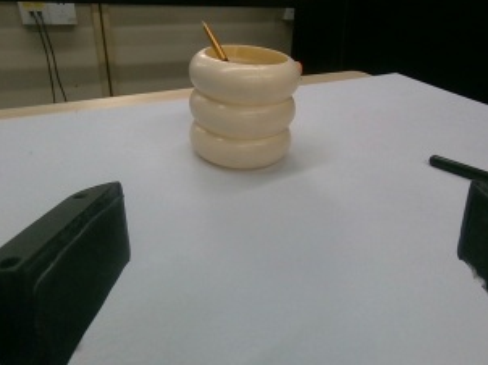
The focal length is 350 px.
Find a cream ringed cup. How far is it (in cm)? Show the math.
Position in the image: (243, 107)
Opposite edges: (189, 107), (294, 107)
Size in the image = 294 - 189 = 105 px
Actual size ≈ 9.7 cm
Distance = focal length · actual size / size in the image = 350 · 9.7 / 105 = 32.3 cm
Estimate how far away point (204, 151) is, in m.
0.33
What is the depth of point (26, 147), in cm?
33.8
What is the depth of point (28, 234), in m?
0.06
